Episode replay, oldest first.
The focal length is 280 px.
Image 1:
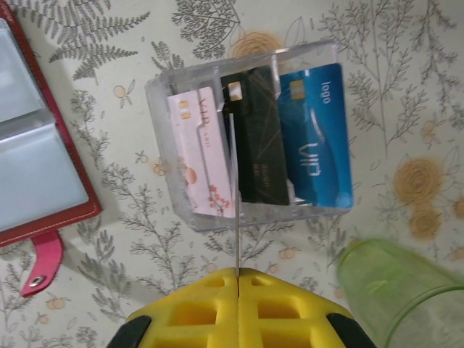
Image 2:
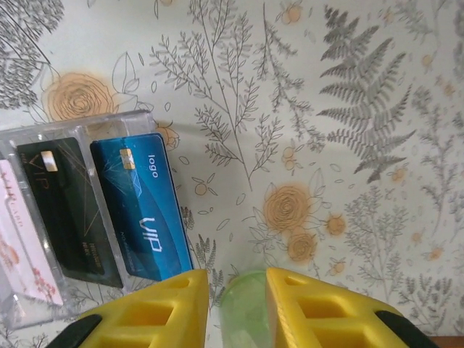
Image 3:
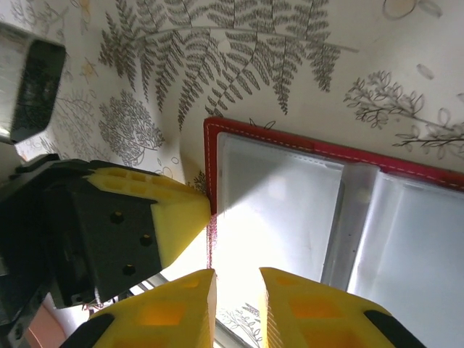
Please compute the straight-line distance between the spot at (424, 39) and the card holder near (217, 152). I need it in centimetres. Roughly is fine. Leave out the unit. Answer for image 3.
10

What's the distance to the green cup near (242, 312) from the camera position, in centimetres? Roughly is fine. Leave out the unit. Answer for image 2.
24

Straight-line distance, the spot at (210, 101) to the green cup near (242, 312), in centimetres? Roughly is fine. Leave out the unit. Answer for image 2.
18

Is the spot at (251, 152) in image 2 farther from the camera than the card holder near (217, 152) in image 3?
yep

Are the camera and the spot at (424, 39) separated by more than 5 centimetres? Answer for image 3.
yep

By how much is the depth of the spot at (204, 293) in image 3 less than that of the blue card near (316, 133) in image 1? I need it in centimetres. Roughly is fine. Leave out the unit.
10

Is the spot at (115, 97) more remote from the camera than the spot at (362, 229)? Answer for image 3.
yep

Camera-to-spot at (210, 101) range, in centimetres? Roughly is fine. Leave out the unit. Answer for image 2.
21

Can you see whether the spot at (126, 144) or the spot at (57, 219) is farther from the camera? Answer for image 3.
spot at (126, 144)

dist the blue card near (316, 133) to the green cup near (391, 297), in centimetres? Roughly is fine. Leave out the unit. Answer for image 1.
12

